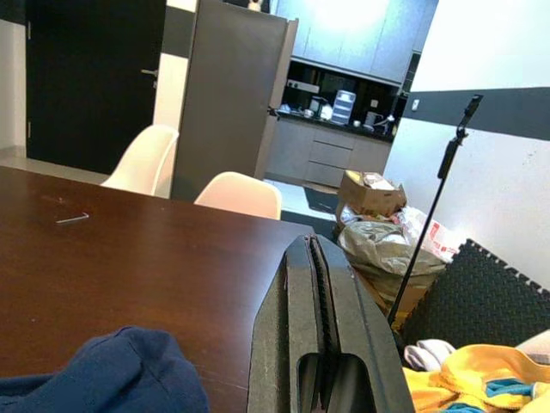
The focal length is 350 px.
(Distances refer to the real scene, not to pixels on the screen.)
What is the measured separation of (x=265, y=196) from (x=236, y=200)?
0.260 feet

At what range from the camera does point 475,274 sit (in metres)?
1.258

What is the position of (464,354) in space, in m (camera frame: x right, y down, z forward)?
(0.233, 0.189, 0.429)

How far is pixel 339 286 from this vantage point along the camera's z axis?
80 mm

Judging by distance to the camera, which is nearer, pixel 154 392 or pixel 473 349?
pixel 154 392

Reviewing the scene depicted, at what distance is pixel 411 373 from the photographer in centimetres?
45.4

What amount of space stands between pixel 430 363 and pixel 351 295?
1.683 feet

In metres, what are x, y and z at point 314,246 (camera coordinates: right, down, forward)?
(0.011, 0.012, 0.097)

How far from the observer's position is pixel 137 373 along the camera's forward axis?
9.88 inches

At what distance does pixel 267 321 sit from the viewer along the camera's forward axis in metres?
0.075

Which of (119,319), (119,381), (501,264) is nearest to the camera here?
(119,381)

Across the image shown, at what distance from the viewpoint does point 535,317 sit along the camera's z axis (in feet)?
3.308

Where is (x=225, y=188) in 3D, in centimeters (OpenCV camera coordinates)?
(-13.3, -3.6, 92.1)

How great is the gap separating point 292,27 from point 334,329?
1849 millimetres

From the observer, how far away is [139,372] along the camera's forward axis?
0.830 feet

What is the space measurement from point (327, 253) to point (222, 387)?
0.277m

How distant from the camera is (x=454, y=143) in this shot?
1156 millimetres

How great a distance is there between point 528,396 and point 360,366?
45.3cm

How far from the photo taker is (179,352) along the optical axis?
0.292 m

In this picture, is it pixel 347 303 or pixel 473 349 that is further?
pixel 473 349

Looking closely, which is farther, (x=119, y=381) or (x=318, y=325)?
(x=119, y=381)

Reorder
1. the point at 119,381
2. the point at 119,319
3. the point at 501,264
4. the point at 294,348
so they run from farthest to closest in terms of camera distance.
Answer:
the point at 501,264 > the point at 119,319 > the point at 119,381 > the point at 294,348

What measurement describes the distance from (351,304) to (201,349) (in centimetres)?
31.9
